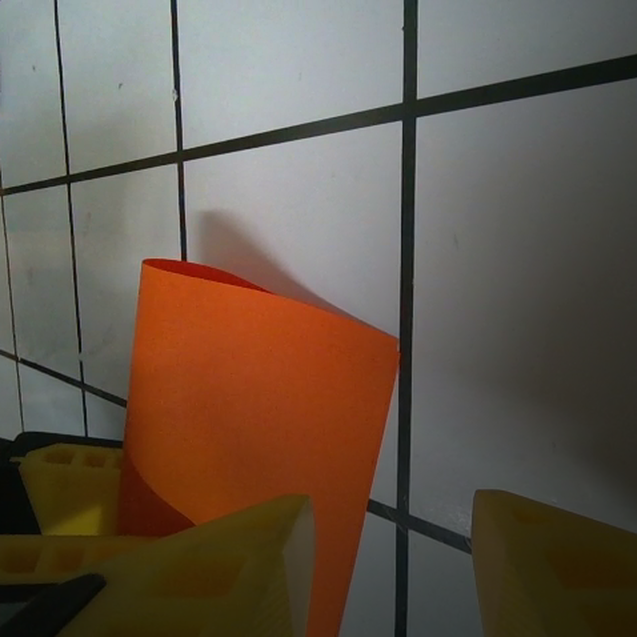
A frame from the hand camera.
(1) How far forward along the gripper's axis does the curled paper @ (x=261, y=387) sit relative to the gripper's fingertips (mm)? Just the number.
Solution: 59
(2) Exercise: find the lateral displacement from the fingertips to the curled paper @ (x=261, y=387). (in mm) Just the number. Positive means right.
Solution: -36
